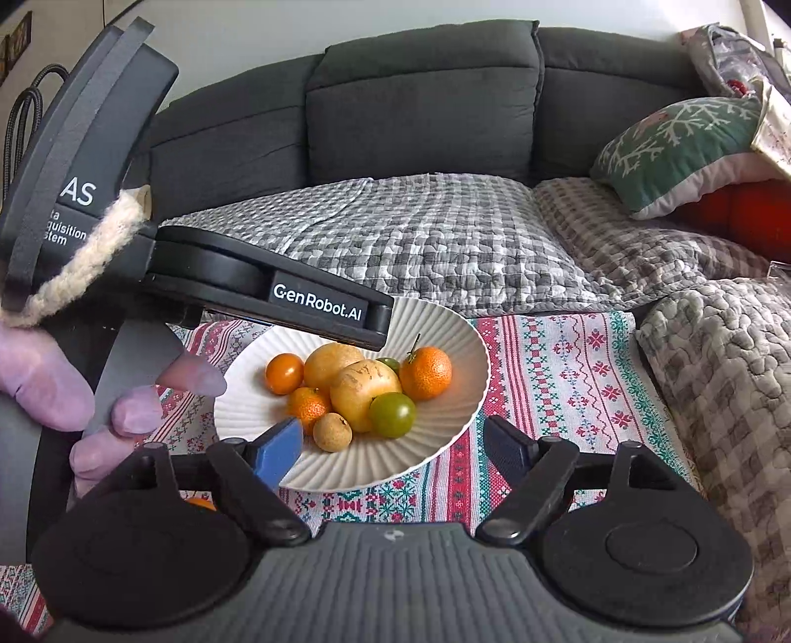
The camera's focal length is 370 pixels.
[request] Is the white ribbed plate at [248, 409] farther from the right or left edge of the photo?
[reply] right
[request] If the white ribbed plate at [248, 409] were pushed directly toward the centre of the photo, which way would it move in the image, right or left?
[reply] right
